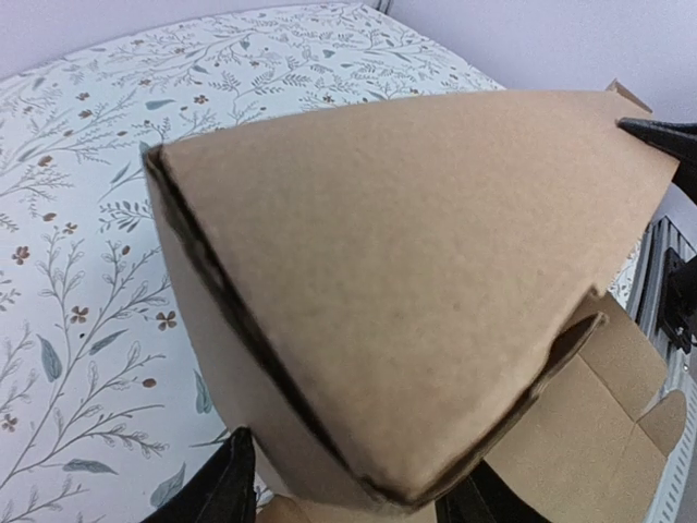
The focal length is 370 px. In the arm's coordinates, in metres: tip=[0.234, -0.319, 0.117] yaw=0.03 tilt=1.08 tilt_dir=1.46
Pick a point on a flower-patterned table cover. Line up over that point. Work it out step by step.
Flower-patterned table cover: pixel (110, 422)
Going straight down, the gripper lands at: (291, 469)
Error right in the image: about -0.108 m
Error up in the image: about 0.010 m
Image right, in the arm's axes = (cos(yaw), sin(yaw)) = (cos(0.03), sin(0.03)) = (1.000, 0.030)
Image up, in the arm's axes = (-sin(yaw), cos(yaw)) = (-0.030, 1.000)
Move = error right * image right + error up * image up = -0.108 * (1.000, 0.030) + 0.010 * (-0.030, 1.000) = (-0.108, 0.007) m
New position = tip + move = (0.234, -0.319) + (-0.108, 0.007) = (0.126, -0.312) m
Length of the move = sqrt((-0.108)^2 + 0.007^2) = 0.108 m
Lined up before the move (within 0.02 m)? 0.108 >= 0.02, so no
